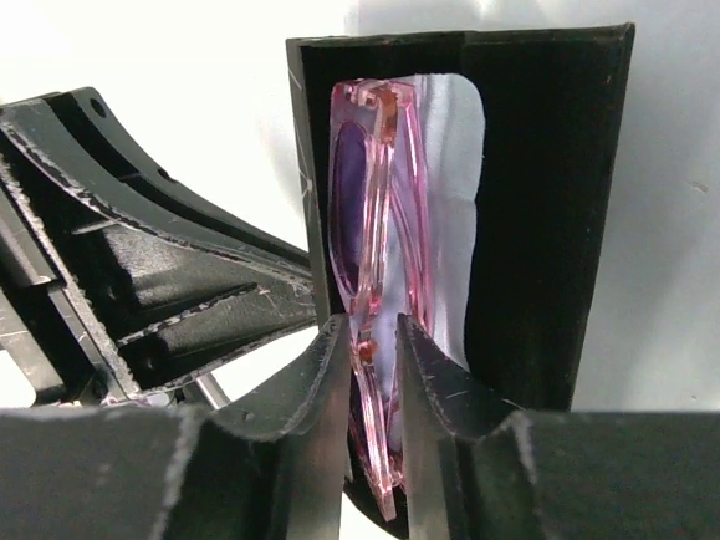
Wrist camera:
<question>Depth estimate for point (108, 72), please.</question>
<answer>40.3 cm.</answer>
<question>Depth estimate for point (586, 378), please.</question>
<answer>12.4 cm.</answer>
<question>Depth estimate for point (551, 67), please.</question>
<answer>10.6 cm.</answer>
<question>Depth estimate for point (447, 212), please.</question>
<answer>12.7 cm.</answer>
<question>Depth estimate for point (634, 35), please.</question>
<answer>9.2 cm.</answer>
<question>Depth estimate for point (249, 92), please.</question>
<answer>22.3 cm.</answer>
